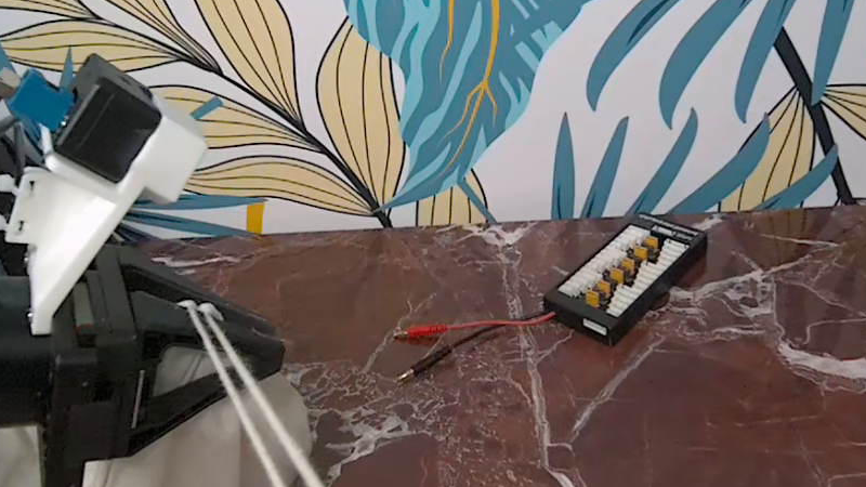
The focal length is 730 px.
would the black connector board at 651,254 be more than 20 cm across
no

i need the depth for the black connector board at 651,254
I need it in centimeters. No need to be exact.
62 cm, roughly.

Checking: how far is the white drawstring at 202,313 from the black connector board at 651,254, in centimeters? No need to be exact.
Approximately 42 cm.

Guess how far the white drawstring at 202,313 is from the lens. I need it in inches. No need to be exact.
Approximately 13 in.

